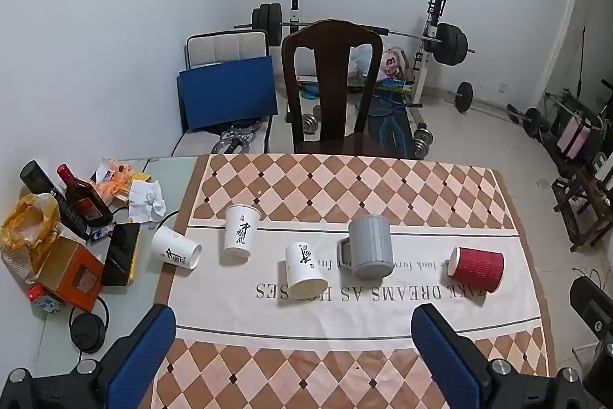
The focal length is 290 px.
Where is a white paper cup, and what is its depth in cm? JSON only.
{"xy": [306, 283], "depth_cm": 48.2}
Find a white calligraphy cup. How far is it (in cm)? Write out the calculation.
Position in the image: (241, 218)
Endpoints: (232, 255), (245, 204)
Size in pixels = sqrt((245 - 232)^2 + (255 - 204)^2) = 53 px
Actual size: about 10.3 cm
Distance from the camera = focal length * actual size / size in pixels = 290 * 10.3 / 53 = 56.4 cm
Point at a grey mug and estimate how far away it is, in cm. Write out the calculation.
Position in the image: (366, 251)
Endpoints: (361, 216), (366, 279)
Size in pixels = sqrt((366 - 361)^2 + (279 - 216)^2) = 63 px
Actual size: about 11.9 cm
Distance from the camera = focal length * actual size / size in pixels = 290 * 11.9 / 63 = 54.8 cm
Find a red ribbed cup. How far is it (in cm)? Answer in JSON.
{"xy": [472, 266], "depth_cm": 48.2}
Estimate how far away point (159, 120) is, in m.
1.04
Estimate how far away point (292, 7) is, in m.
1.61
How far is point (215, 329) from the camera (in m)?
0.48
